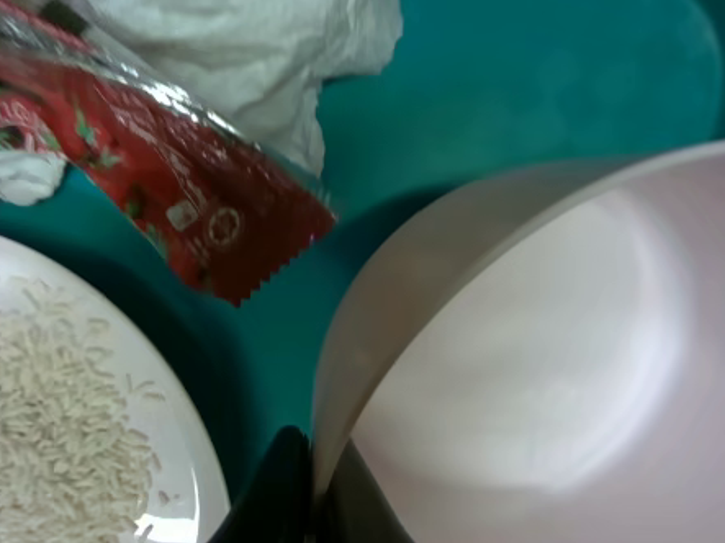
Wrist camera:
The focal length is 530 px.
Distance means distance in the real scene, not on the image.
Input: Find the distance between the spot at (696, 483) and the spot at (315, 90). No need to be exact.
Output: Approximately 134 mm.
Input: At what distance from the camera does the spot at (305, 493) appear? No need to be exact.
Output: 76 mm.
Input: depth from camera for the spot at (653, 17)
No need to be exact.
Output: Approximately 156 mm.
